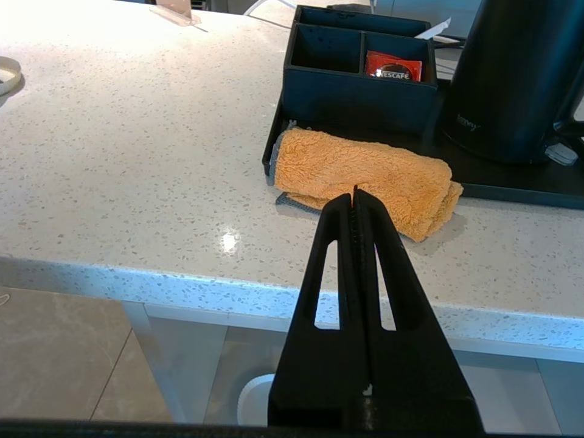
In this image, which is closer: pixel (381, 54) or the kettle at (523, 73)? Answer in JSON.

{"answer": "kettle at (523, 73)"}

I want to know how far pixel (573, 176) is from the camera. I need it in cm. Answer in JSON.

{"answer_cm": 39}

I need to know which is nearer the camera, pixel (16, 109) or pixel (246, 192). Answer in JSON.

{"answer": "pixel (246, 192)"}

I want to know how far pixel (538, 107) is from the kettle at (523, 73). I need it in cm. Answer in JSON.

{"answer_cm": 4}

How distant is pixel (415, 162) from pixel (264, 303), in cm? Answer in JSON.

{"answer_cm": 16}

